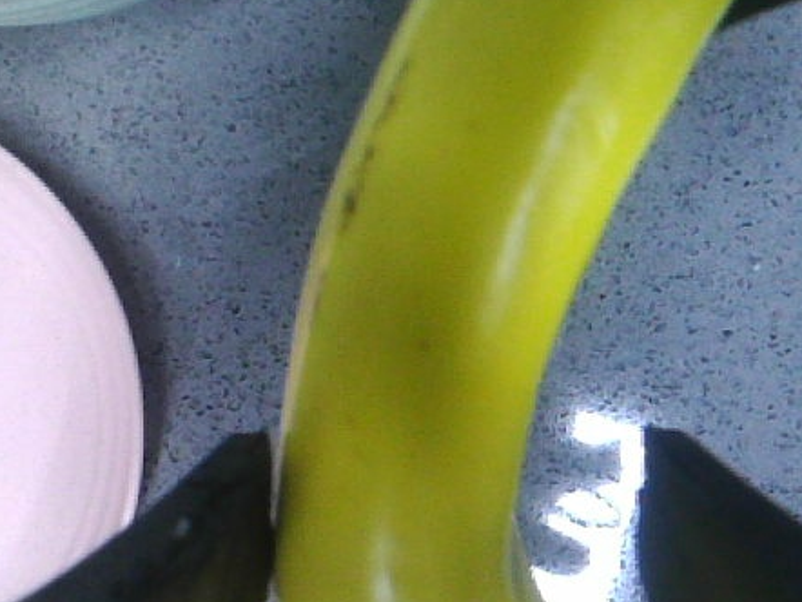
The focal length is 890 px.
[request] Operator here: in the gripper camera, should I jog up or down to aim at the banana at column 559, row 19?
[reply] Go up.
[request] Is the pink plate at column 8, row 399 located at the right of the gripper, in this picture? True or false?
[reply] False.
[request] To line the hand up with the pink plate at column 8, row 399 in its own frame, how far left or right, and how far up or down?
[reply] The gripper should go 126 mm left and 50 mm down.
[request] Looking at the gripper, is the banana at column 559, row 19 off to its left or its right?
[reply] Pretty sure it's right.
